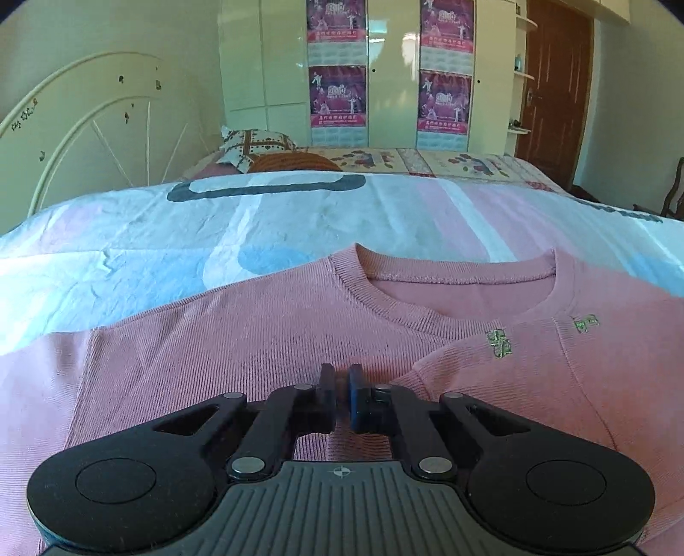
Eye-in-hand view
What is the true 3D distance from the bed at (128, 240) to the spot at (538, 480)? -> 35.8 centimeters
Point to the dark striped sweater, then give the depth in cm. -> No dark striped sweater visible
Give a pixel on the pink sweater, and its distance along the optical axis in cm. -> (214, 342), 17.4 centimeters
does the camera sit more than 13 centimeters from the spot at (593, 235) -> Yep
